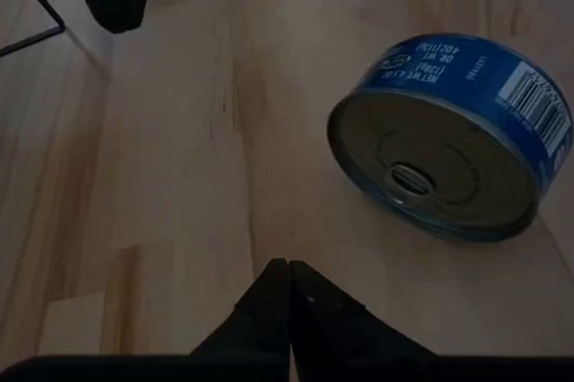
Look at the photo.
> Give me the depth of the blue-labelled tin at <451, 127>. Roughly is fine. Write numbers in words.
one hundred twenty-four millimetres
> I'm about to grab the blue-labelled tin at <451, 127>. How wide is it? Roughly is fine. Write numbers in words.
seventy-one millimetres
